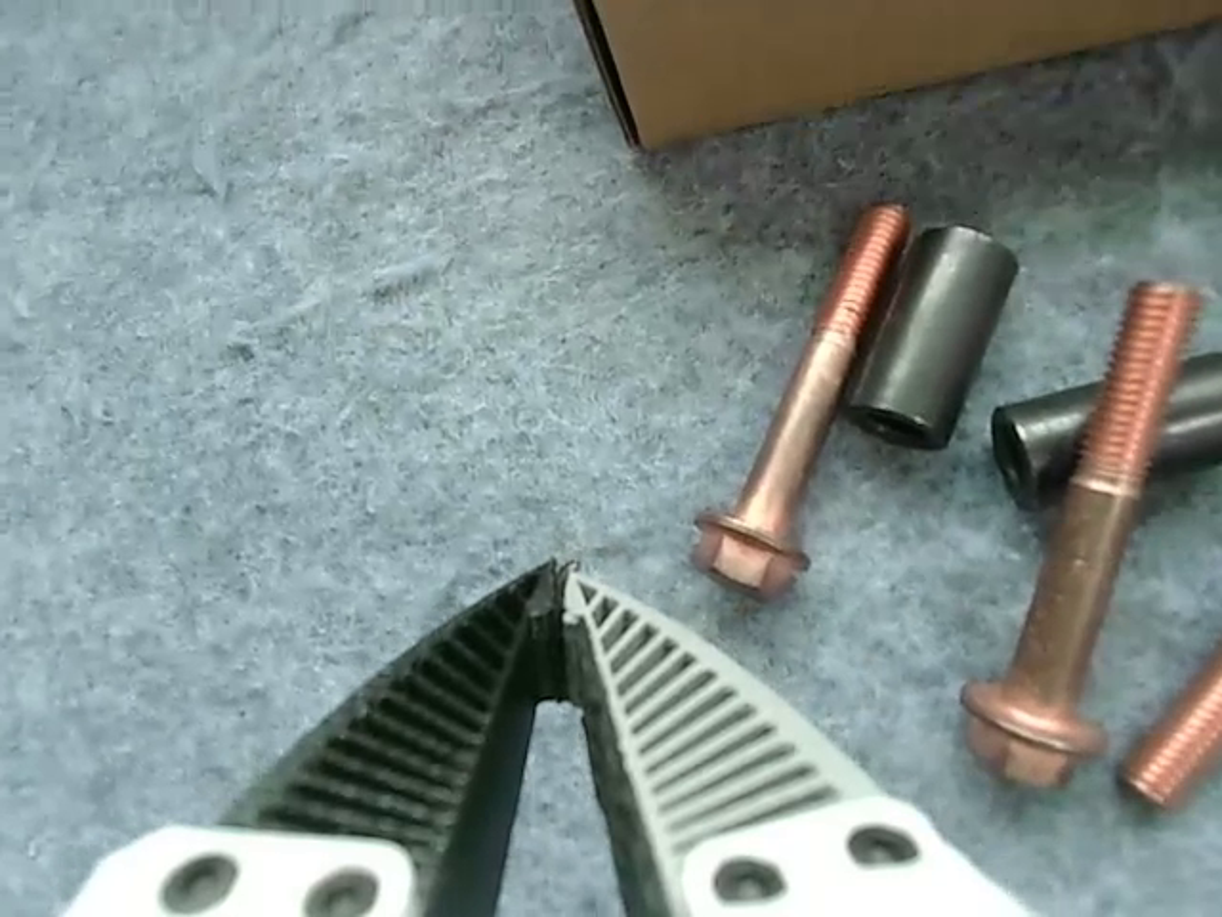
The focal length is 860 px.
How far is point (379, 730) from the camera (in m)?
0.094
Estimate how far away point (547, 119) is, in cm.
18.3
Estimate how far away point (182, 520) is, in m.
0.182
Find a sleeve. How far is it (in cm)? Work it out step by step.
Location: (928, 333)
Edges: (884, 440), (972, 228)
Size in the image = √((972 - 884)² + (440 - 228)²) = 230 px
Real size ≈ 3.8 cm
Distance from the camera = focal length · real size / size in the image = 860 · 3.8 / 230 = 14.2 cm
